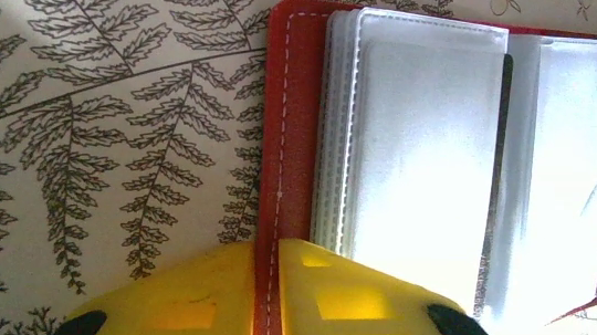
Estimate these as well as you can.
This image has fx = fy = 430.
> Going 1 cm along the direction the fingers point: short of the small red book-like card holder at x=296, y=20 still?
Yes.
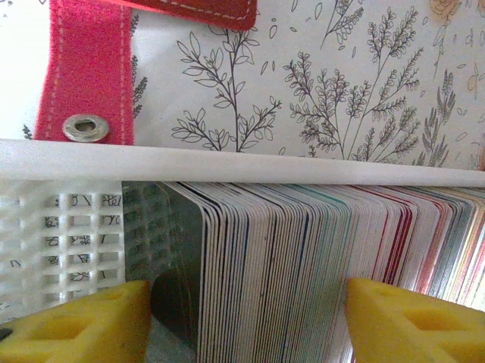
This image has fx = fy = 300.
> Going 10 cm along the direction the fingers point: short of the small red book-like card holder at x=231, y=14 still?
No.
